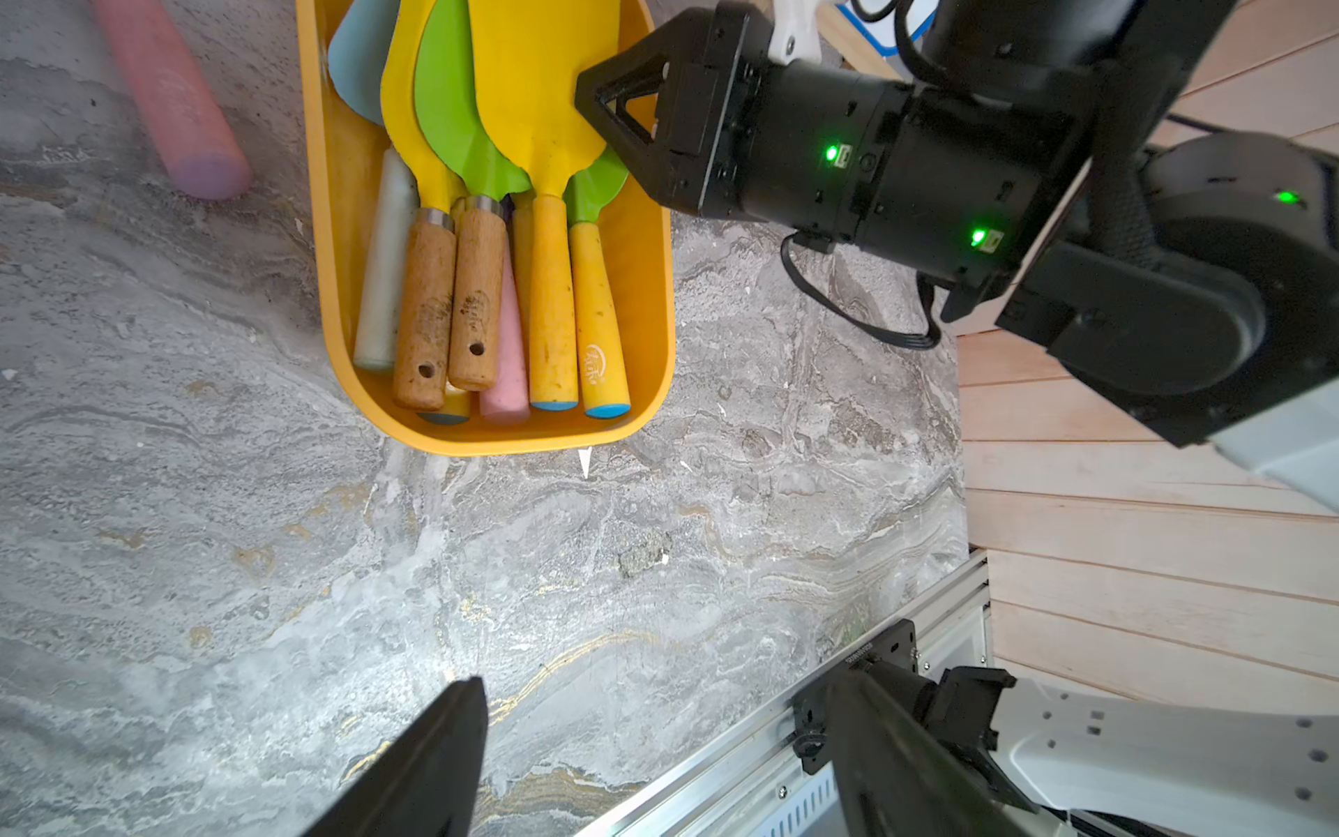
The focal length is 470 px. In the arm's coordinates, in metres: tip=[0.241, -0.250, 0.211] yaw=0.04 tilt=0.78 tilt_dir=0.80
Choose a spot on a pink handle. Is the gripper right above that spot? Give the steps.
Pink handle: pixel (206, 167)
Going straight down, the gripper lands at: (447, 540)
Error right in the picture ~ -0.093 m
Error up in the picture ~ 0.148 m
Picture right, in the arm's axes = (cos(yaw), sin(yaw)) = (cos(0.04), sin(0.04)) = (0.999, 0.040)
Picture up, in the arm's axes = (-sin(yaw), cos(yaw)) = (-0.040, 0.999)
Move = error right * picture right + error up * picture up = -0.093 * (0.999, 0.040) + 0.148 * (-0.040, 0.999) = (-0.099, 0.144) m
Target = tip + move = (0.241, -0.250) + (-0.099, 0.144) = (0.142, -0.106) m
Length of the move = sqrt((-0.099)**2 + 0.144**2) = 0.175 m
Lined up (within 0.02 m)? 0.175 >= 0.02, so no
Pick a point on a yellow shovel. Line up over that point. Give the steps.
Yellow shovel: pixel (537, 39)
Going straight down, the gripper lands at: (447, 540)
Error right in the picture ~ 0.023 m
Error up in the picture ~ 0.226 m
Picture right, in the arm's axes = (cos(yaw), sin(yaw)) = (cos(0.04), sin(0.04)) = (0.999, 0.040)
Picture up, in the arm's axes = (-sin(yaw), cos(yaw)) = (-0.040, 0.999)
Move = error right * picture right + error up * picture up = 0.023 * (0.999, 0.040) + 0.226 * (-0.040, 0.999) = (0.014, 0.227) m
Target = tip + move = (0.241, -0.250) + (0.014, 0.227) = (0.255, -0.023) m
Length of the move = sqrt(0.014**2 + 0.227**2) = 0.227 m
Already lined up (within 0.02 m)? 0.227 >= 0.02, so no
